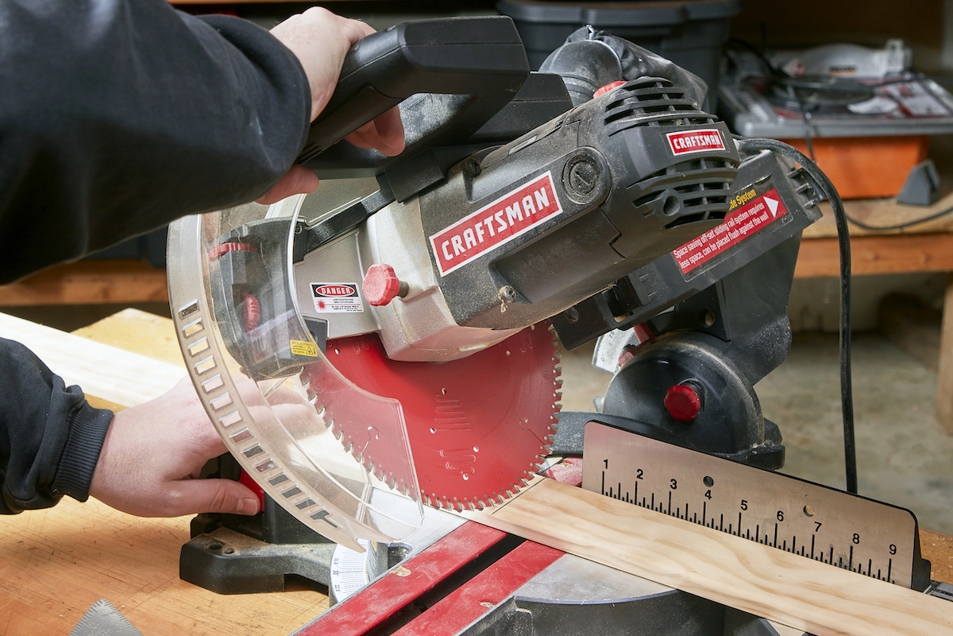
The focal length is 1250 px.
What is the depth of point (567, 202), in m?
0.853
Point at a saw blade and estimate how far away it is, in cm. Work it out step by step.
Position in the image: (457, 416)
Edge pixels: (330, 413), (556, 419)
Size in the image = √((556 − 330)² + (419 − 413)²) = 226 px
Physical size ≈ 18.4 cm
Distance = focal length × physical size / size in the image = 1250 × 18.4 / 226 = 101.8 cm
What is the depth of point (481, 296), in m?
0.902
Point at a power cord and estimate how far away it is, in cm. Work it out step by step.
Position in the image: (844, 292)
Edge pixels: (796, 149), (856, 492)
Size in the image = √((856 − 796)² + (492 − 149)²) = 348 px
Physical size ≈ 32.5 cm
Distance = focal length × physical size / size in the image = 1250 × 32.5 / 348 = 116.7 cm
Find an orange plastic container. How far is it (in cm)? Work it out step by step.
Position in the image: (866, 162)
Edge pixels: (785, 141), (924, 160)
Size in the image = √((924 − 785)² + (160 − 141)²) = 140 px
Physical size ≈ 24.6 cm
Distance = focal length × physical size / size in the image = 1250 × 24.6 / 140 = 219.6 cm
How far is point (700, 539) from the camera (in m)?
1.010
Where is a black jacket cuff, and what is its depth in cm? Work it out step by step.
Position in the image: (81, 451)
Edge pixels: (68, 495), (95, 408)
Size in the image = √((95 − 68)² + (495 − 408)²) = 91 px
Physical size ≈ 7.8 cm
Distance = focal length × physical size / size in the image = 1250 × 7.8 / 91 = 107.1 cm
